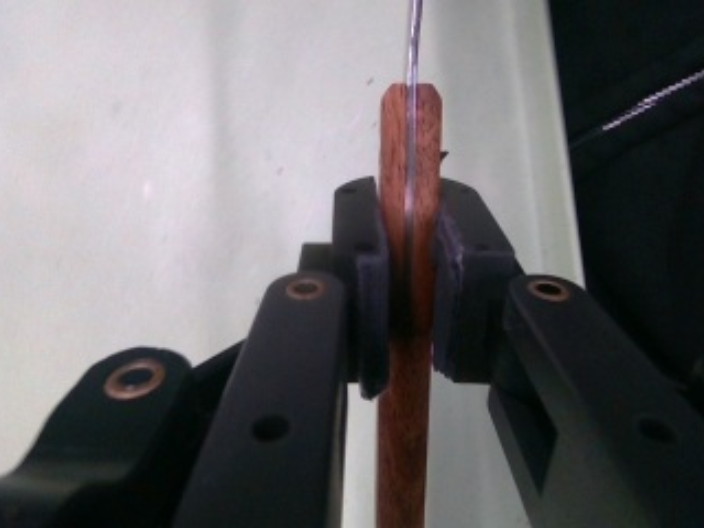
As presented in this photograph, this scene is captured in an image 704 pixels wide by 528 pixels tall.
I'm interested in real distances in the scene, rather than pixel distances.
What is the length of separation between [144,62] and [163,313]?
10.6 cm

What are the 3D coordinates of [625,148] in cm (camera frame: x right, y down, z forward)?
(11.3, -4.8, 19.3)

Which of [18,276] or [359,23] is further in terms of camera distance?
[359,23]

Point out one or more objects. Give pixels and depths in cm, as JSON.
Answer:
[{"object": "brown wooden handle", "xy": [408, 141], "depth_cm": 9.7}]

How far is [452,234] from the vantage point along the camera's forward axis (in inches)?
3.38

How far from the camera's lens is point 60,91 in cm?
19.8

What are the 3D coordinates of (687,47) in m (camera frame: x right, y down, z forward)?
(0.128, -0.083, 0.176)

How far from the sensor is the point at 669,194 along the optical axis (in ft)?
0.62

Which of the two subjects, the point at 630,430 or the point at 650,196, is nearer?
the point at 630,430

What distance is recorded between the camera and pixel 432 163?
0.10 meters

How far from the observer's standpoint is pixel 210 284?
0.18 m

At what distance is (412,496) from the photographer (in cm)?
9.5

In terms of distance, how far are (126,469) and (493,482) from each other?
144 mm

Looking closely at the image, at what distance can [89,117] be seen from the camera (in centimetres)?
19.5

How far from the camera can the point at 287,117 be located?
0.638 feet

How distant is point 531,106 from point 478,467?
0.14 meters

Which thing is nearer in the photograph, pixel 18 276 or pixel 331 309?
pixel 331 309

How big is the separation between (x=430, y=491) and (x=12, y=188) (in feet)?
0.64
